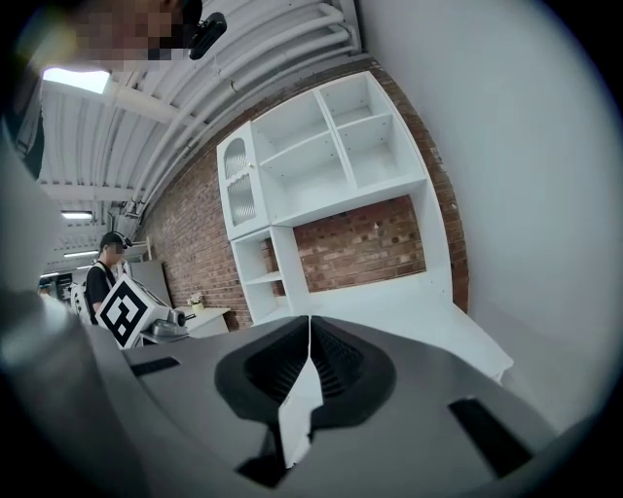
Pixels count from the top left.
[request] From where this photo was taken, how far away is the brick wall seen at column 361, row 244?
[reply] Approx. 83.6cm
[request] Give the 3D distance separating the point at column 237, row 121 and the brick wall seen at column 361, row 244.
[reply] Approx. 160.2cm
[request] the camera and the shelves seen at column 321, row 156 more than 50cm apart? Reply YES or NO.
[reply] YES
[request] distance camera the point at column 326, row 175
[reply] Approx. 79.0cm
